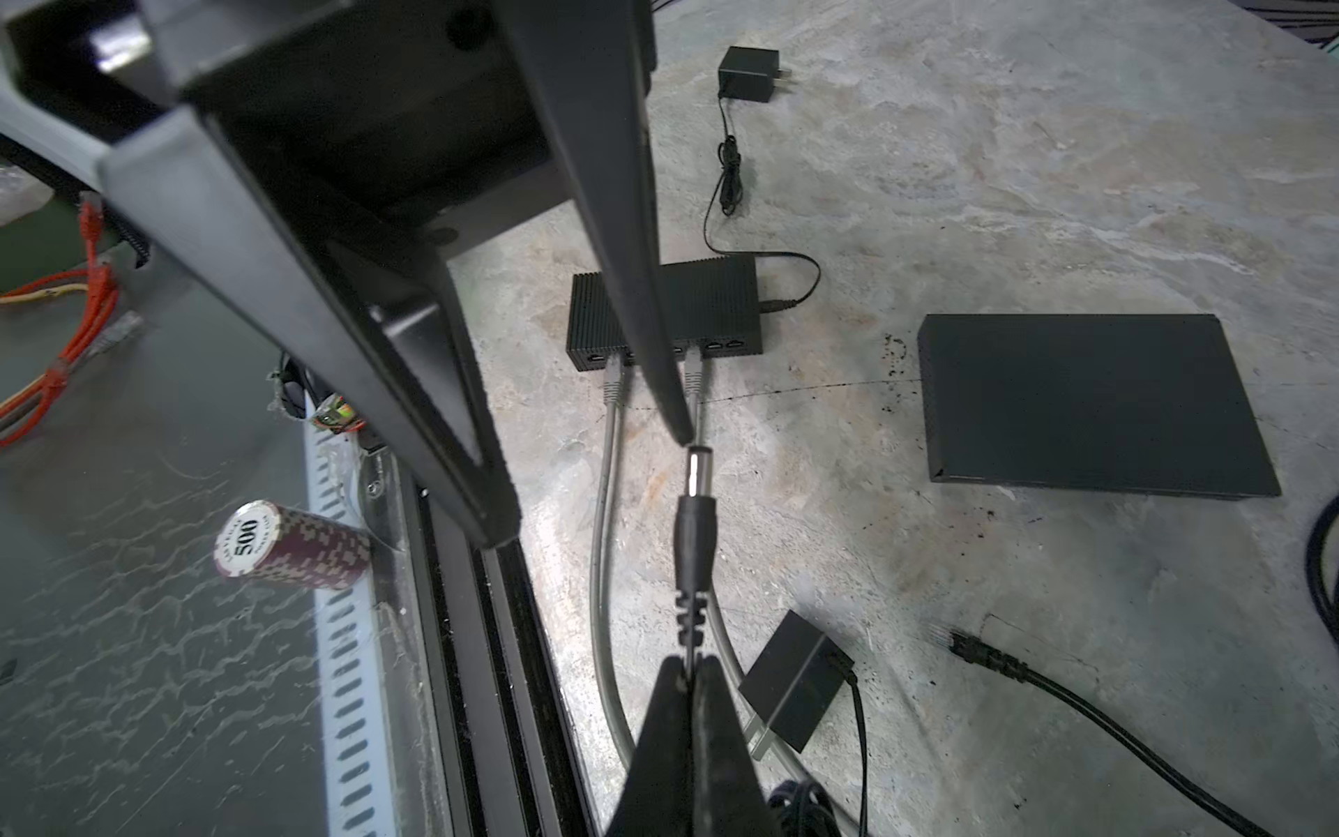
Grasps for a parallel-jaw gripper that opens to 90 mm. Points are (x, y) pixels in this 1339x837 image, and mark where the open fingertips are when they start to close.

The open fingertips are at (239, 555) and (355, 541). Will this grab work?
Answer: Yes

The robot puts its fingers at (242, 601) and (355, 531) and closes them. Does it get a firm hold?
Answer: Yes

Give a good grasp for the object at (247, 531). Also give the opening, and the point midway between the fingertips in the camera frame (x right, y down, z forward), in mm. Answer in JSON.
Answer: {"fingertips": [[272, 603], [320, 495]], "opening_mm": 62, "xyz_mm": [-244, 79, 292]}

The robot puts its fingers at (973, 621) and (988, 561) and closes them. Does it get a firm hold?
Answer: No

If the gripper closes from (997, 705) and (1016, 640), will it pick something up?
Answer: Yes

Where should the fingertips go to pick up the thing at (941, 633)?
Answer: [[976, 693], [994, 629]]

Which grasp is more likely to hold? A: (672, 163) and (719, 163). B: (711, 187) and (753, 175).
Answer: B

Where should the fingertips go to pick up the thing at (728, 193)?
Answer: [[711, 183], [753, 181]]

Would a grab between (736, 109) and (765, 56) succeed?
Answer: Yes

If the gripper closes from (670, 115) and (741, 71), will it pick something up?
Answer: No

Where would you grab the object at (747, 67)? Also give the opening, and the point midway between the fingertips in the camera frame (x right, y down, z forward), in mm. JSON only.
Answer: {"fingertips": [[712, 96], [787, 70]], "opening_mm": 74, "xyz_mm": [57, -293, 450]}

